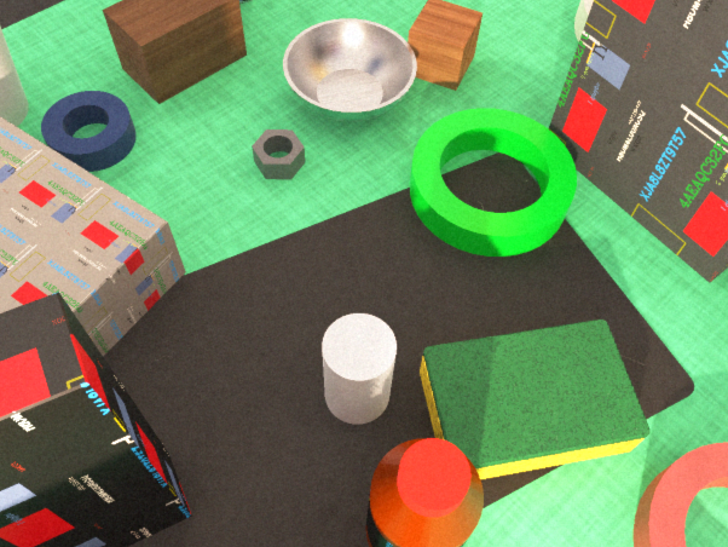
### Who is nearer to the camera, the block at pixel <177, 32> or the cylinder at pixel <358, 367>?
the cylinder

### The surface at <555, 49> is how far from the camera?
59.2 centimeters

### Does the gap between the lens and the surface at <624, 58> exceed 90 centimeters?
no

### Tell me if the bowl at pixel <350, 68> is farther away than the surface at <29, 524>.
yes

